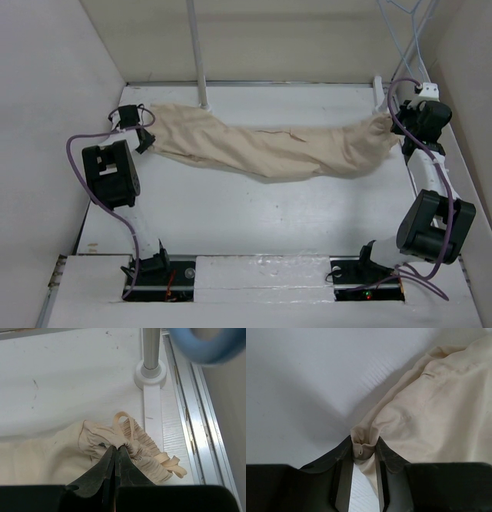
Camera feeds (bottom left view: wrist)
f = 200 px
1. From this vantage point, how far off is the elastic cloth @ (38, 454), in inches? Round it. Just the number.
12
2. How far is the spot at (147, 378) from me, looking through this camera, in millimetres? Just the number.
353
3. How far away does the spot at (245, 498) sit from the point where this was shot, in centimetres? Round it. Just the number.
32
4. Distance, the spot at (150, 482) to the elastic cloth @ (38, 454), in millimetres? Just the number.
257
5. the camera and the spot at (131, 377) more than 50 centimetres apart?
Nope
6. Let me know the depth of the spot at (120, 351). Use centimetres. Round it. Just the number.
41
